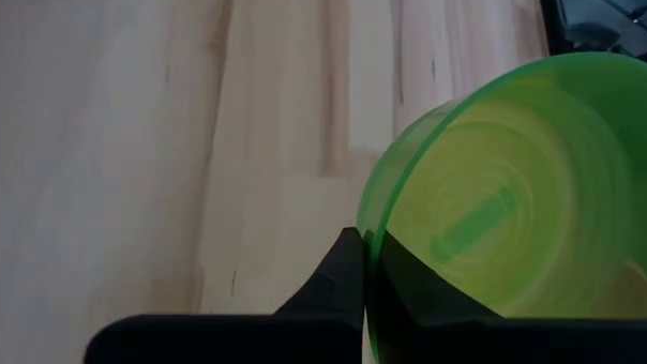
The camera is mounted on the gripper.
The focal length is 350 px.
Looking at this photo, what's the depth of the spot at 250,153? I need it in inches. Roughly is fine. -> 8 inches
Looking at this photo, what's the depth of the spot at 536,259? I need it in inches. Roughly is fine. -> 6 inches
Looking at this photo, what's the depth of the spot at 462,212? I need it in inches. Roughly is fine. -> 6 inches
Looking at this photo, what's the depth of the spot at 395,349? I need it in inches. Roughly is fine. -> 3 inches
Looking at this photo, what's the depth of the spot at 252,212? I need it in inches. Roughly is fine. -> 8 inches
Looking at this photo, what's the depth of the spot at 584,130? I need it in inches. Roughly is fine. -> 5 inches
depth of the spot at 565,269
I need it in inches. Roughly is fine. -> 6 inches
